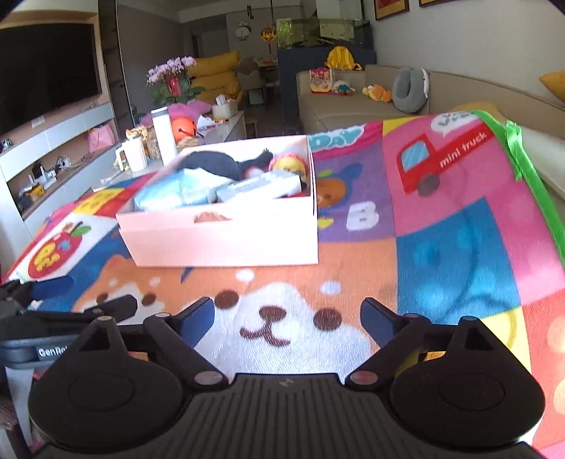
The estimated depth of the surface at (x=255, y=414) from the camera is 1.7 inches.
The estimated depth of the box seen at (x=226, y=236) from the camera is 9.1 inches.
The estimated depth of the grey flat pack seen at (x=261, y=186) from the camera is 9.8 inches.
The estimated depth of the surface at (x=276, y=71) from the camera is 143.9 inches.
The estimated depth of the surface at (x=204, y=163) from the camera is 13.0 inches.
